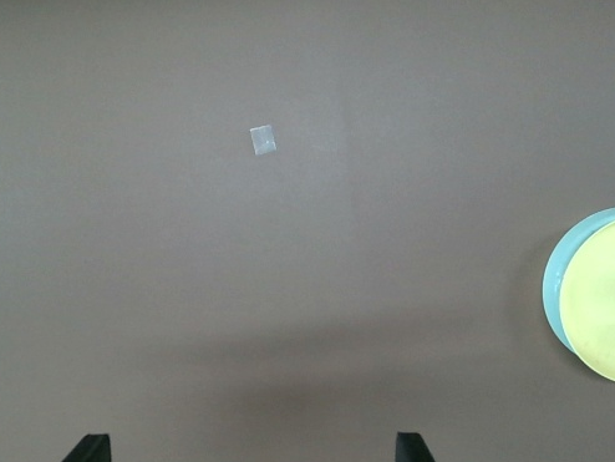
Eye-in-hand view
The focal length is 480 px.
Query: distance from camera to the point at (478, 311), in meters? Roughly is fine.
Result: The camera is 0.55 m from the point at (478, 311).
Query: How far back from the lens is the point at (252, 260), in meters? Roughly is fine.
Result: I'd say 0.55 m.
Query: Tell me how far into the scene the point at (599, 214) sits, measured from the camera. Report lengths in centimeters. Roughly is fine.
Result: The camera is 54 cm from the point at (599, 214).
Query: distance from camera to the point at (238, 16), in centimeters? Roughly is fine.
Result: Looks like 54 cm.
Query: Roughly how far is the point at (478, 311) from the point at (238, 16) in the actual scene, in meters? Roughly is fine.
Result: Estimated: 0.42 m.
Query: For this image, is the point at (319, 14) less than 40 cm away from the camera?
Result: No
